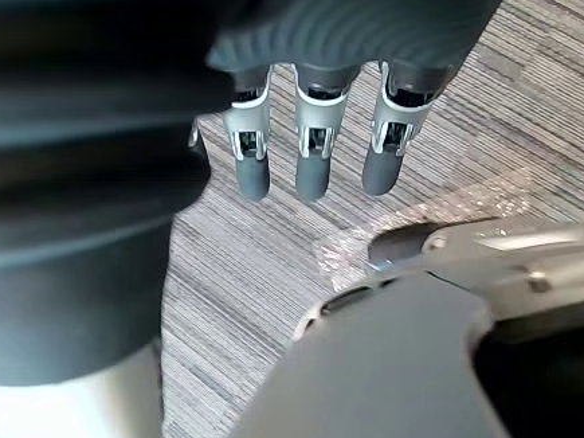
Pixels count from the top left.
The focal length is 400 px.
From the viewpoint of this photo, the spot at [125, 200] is 2 in away.
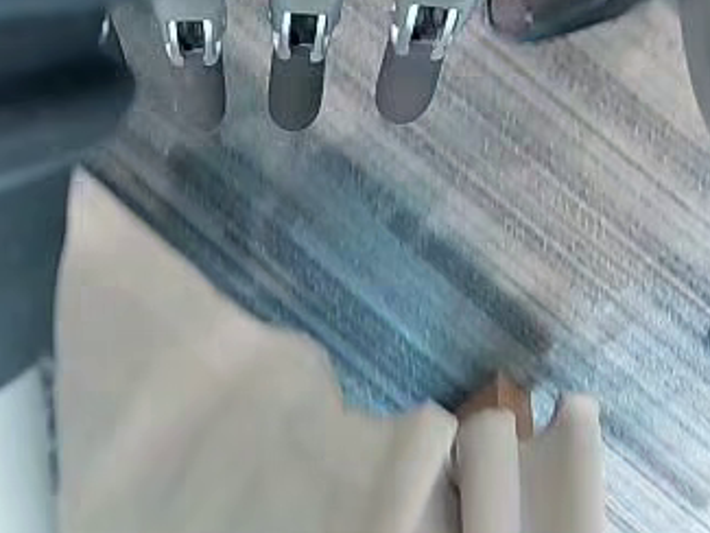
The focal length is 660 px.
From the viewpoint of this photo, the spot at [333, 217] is 27 in away.
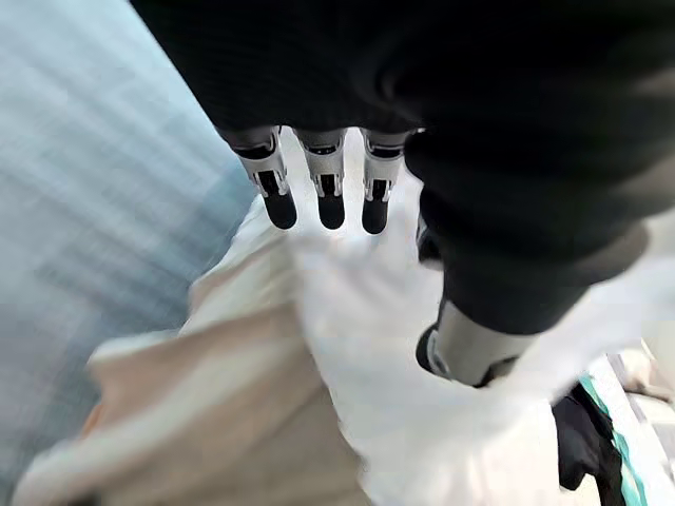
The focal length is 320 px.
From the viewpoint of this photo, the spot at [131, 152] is 26 in away.
